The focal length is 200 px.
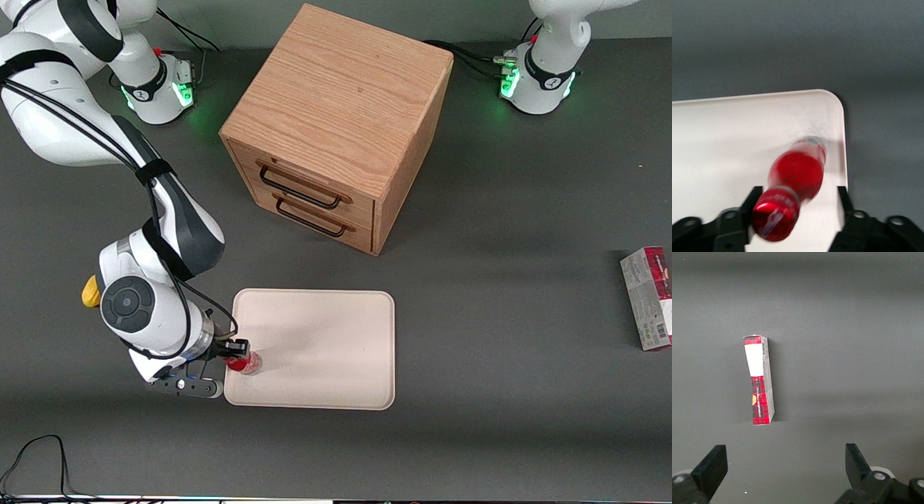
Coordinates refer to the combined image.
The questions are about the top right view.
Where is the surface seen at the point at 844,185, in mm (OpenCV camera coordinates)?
(67, 87, 292)

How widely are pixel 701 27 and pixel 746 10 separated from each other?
72 millimetres

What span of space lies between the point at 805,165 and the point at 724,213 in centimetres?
8.8

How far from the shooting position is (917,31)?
26.4cm

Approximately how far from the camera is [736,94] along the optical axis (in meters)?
0.30

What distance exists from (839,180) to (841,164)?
25mm

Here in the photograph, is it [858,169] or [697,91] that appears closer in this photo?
[858,169]

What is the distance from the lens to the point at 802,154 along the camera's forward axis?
0.20m

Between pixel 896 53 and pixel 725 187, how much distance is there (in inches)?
12.52

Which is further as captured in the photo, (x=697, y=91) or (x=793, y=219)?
(x=697, y=91)

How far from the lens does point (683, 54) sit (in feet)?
1.01

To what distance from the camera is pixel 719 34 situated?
0.30 metres

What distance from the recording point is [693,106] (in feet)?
1.03

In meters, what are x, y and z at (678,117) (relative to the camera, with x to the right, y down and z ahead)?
(-0.183, -0.013, 0.318)

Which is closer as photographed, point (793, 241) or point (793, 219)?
point (793, 219)

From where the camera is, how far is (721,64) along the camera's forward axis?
0.30 m

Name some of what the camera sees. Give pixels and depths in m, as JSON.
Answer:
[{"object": "bottle", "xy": [795, 183], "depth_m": 0.158}, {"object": "tray", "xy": [702, 147], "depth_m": 0.316}]

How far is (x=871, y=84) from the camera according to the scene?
277mm
